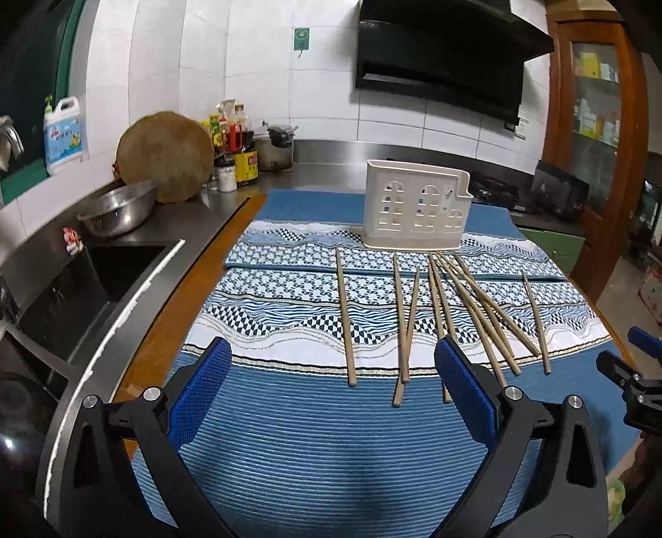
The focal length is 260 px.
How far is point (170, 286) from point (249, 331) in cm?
19.0

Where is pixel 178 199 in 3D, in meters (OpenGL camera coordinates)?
(-0.491, 0.216, -0.684)

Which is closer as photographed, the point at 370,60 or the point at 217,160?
the point at 217,160

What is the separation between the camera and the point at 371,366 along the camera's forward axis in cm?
24.4

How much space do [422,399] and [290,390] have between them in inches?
4.98

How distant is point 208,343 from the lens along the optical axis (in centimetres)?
25.4

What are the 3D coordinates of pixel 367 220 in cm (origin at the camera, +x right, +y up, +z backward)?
(5.7, 7.9, -42.4)

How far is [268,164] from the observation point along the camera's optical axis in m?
0.96

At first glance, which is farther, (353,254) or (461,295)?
(353,254)

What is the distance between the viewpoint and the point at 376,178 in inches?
14.62

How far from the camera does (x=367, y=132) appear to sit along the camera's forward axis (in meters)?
1.10

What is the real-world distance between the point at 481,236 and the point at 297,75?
105.2 cm

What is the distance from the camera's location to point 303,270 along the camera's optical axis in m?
0.38

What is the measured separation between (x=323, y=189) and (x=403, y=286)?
0.54 metres

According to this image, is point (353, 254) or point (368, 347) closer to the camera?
point (368, 347)

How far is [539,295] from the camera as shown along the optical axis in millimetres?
335

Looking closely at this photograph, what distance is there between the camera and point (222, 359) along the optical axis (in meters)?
0.10

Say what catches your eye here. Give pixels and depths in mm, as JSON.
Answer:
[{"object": "counter", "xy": [153, 295], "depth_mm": 332}]
